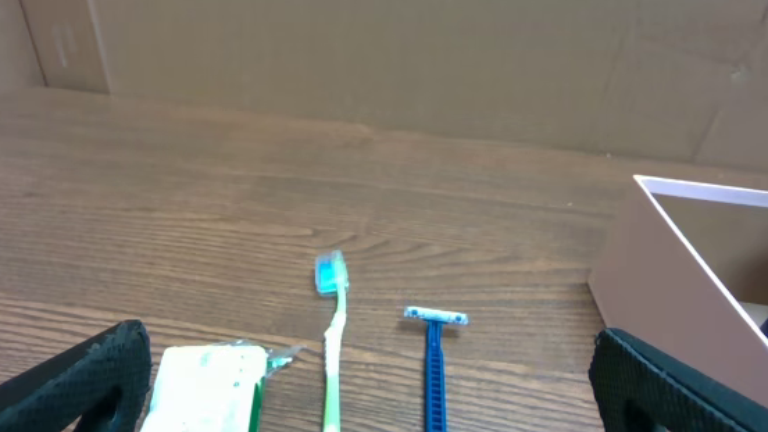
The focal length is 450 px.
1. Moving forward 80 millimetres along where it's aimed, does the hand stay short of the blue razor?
Yes
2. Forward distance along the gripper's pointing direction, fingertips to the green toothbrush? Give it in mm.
Still 206 millimetres.
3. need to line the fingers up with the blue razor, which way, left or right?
Pretty sure it's right.
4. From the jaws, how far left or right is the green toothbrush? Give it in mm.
32 millimetres left, more or less.
